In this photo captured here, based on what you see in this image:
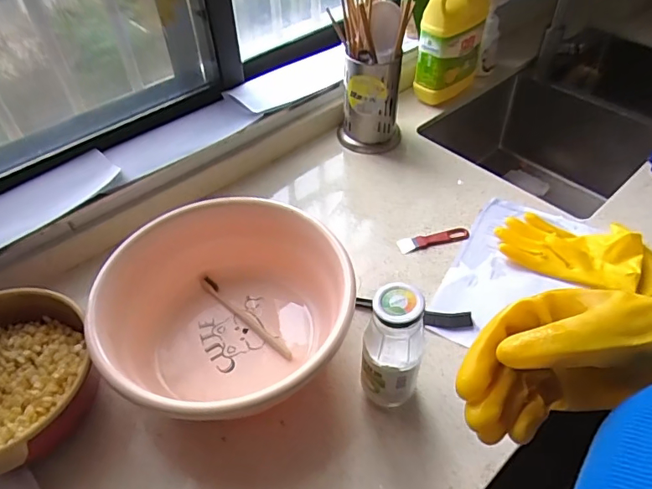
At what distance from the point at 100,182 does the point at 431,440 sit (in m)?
0.567

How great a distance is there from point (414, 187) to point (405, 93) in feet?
0.988

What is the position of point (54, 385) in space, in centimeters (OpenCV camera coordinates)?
(-30.8, 16.0, 55.3)

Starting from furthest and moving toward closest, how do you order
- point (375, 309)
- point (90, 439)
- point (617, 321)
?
1. point (90, 439)
2. point (375, 309)
3. point (617, 321)

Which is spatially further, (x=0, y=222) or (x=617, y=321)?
(x=0, y=222)

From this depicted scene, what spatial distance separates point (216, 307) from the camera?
663 millimetres

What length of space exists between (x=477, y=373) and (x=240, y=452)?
1.131 feet

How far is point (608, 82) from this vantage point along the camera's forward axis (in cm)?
116.8

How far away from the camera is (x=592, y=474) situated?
228 millimetres

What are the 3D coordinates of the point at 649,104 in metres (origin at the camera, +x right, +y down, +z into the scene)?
(0.788, -0.342, 1.191)

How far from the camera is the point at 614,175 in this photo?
111.5cm

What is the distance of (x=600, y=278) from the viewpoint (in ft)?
2.198

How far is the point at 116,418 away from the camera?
55.0 cm

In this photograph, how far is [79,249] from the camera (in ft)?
2.365

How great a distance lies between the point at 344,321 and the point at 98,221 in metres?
0.422

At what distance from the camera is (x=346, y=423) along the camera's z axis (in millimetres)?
557

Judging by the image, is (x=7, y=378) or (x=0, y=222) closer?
(x=7, y=378)

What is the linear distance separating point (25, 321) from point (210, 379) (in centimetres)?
24.4

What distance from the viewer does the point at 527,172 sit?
116.7 centimetres

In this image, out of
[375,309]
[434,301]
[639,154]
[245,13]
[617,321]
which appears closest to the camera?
[617,321]

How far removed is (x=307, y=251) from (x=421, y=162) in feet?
1.160

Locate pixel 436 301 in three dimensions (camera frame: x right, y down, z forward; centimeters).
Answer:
(14.9, 7.8, 66.1)
